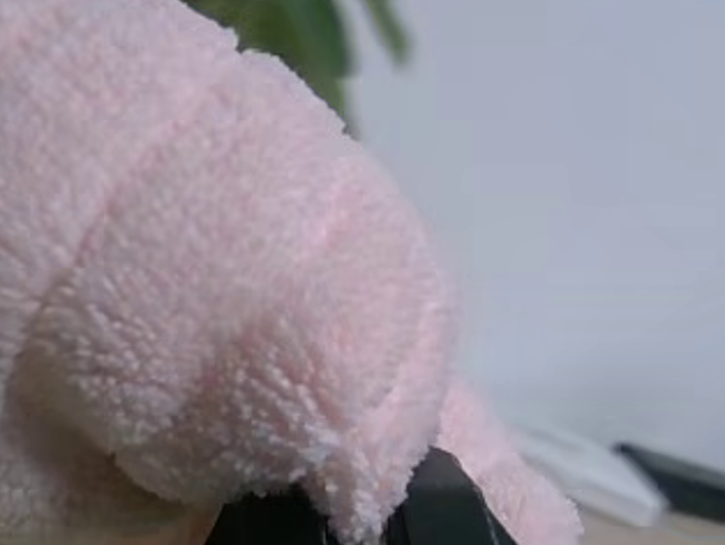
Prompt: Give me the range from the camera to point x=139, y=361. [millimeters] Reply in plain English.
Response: The camera sees point x=139, y=361 at a depth of 69 millimeters.

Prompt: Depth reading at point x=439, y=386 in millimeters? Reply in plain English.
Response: The picture puts point x=439, y=386 at a depth of 82 millimeters.

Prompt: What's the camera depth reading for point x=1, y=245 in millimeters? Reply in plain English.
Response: Point x=1, y=245 has a depth from the camera of 67 millimeters.

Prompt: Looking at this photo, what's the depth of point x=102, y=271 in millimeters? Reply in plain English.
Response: From the lens, point x=102, y=271 is about 69 millimeters away.

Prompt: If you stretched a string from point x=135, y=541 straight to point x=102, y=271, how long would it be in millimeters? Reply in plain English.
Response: The actual distance between point x=135, y=541 and point x=102, y=271 is close to 30 millimeters.

